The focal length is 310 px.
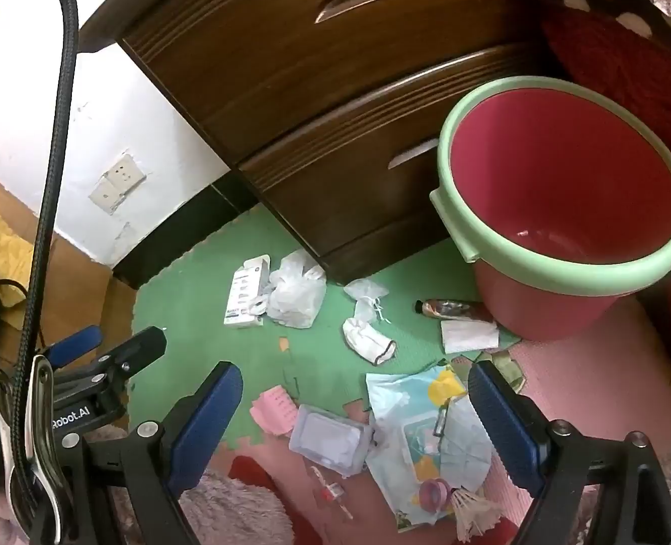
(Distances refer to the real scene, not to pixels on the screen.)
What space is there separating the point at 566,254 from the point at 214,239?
727 millimetres

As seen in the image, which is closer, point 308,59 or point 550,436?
point 550,436

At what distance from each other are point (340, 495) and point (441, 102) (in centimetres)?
50.1

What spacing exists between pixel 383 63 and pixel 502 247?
0.631 feet

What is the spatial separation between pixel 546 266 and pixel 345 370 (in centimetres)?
34.1

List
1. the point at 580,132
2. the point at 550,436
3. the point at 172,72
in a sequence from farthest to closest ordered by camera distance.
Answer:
1. the point at 580,132
2. the point at 172,72
3. the point at 550,436

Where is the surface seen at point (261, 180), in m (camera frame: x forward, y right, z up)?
(0.302, -0.076, 0.095)

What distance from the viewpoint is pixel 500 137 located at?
27.5cm

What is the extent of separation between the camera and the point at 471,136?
0.261m

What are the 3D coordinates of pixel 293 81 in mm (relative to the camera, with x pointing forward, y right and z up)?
(227, -38, 164)

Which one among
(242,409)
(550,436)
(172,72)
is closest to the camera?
(550,436)

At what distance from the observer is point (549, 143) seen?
27.1 centimetres

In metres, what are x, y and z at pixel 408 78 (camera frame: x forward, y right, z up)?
(0.247, 0.067, 0.186)

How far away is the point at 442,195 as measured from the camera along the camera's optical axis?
22.9 centimetres

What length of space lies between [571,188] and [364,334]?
352mm

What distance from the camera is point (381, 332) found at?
1.467 feet

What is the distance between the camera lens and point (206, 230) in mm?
719

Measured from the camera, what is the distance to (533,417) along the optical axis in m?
0.070

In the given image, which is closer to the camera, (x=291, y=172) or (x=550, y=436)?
(x=550, y=436)

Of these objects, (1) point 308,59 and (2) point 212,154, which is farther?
(2) point 212,154

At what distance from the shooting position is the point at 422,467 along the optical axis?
0.307 m

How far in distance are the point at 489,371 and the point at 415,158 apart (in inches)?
11.11

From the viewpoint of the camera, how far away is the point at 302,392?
1.491 ft
